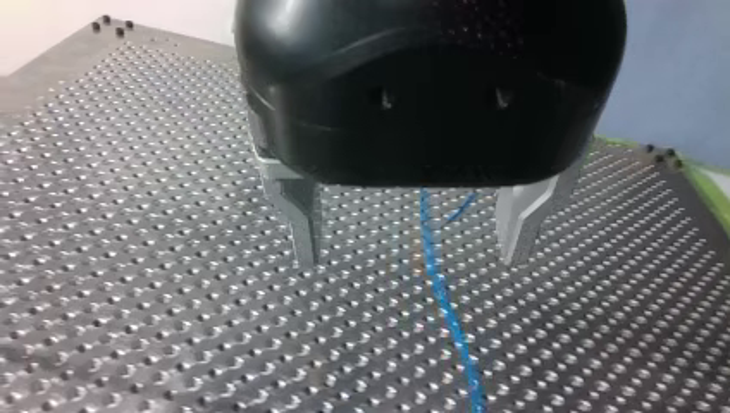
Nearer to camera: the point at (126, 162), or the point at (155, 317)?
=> the point at (155, 317)
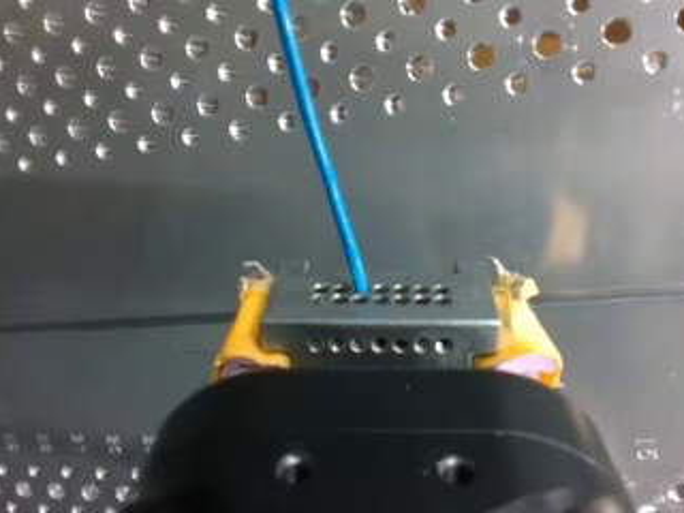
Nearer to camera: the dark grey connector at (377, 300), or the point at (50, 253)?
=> the dark grey connector at (377, 300)
